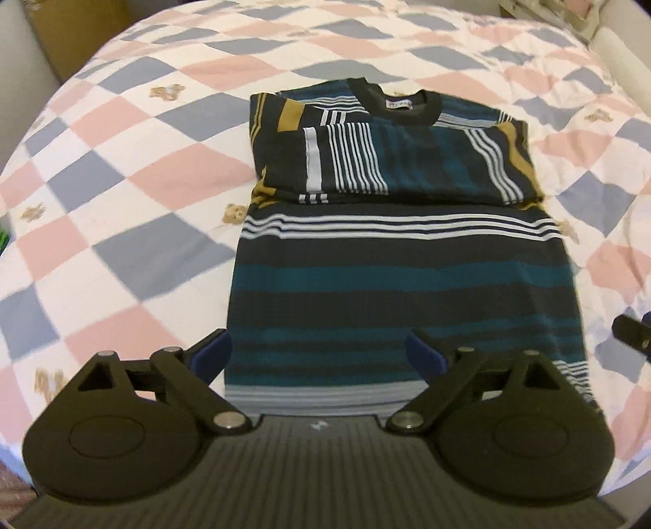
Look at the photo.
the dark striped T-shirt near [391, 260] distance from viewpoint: 0.335 meters.
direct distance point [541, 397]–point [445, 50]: 0.824 meters.
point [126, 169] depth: 0.425 meters.
